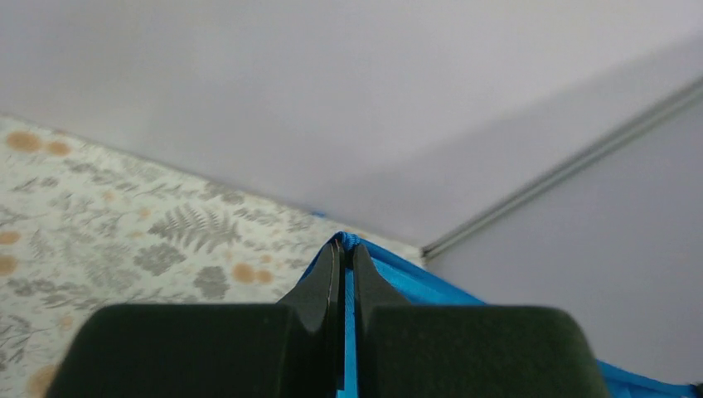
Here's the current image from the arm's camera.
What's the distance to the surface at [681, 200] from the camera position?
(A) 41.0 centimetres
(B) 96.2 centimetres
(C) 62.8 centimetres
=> C
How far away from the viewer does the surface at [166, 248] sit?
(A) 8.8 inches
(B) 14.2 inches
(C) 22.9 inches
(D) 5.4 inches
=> C
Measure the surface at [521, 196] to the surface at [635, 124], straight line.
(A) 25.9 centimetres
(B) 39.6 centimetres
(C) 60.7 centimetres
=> A
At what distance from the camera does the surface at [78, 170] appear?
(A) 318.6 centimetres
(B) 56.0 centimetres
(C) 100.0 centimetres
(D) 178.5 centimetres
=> B
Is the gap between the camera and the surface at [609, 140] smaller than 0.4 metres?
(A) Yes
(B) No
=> B
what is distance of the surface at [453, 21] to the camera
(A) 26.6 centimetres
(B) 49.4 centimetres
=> B
